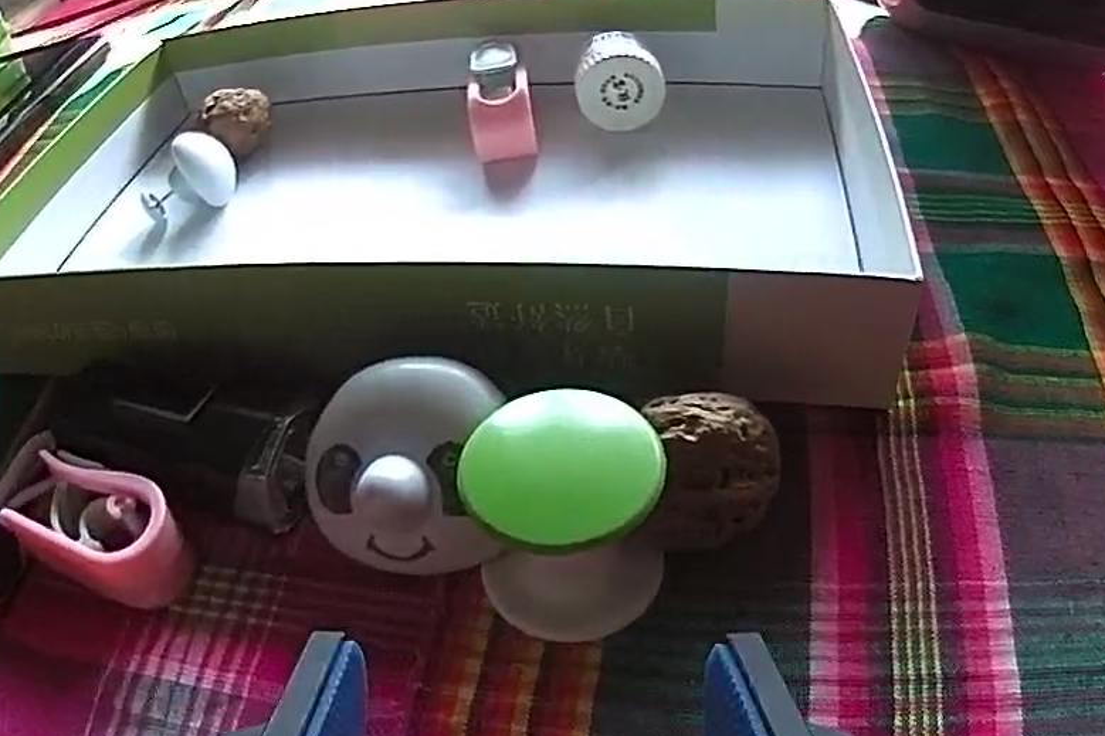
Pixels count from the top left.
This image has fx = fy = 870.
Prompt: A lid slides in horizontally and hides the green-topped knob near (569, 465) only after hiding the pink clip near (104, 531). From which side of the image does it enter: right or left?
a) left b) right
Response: a)

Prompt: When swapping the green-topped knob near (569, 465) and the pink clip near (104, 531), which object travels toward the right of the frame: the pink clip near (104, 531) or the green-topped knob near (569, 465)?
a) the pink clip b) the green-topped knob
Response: a)

